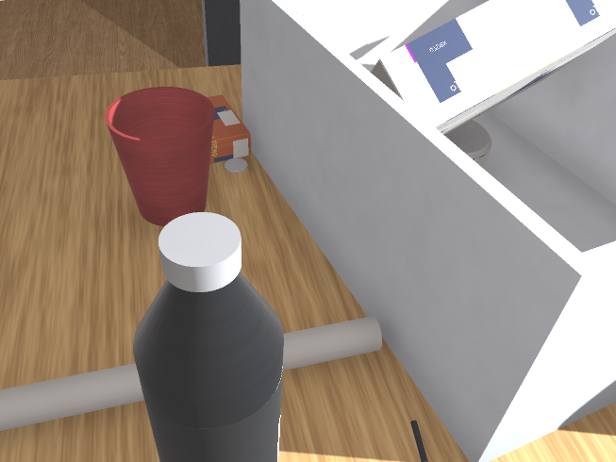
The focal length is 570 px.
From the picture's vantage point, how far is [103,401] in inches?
13.70

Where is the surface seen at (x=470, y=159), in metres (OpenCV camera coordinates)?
(0.084, -0.037, 0.298)

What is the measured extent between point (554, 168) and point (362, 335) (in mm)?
329

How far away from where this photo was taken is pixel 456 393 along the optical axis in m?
0.348

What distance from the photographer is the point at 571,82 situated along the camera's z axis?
56.9 cm

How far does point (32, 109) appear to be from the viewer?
0.635m

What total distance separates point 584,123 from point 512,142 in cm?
8.0

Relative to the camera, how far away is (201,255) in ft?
0.656

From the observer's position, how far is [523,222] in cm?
26.2

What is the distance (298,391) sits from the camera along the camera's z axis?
15.03 inches

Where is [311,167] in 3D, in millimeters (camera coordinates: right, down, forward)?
(3, -51, 463)

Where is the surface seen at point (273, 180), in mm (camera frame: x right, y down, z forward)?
(-34, -49, 558)

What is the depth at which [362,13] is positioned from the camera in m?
0.571

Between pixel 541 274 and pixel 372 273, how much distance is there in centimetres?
16.4

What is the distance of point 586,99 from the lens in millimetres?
558

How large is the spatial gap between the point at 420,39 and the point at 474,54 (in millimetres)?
38

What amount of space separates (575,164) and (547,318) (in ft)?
1.244

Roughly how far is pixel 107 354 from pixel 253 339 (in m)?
0.212
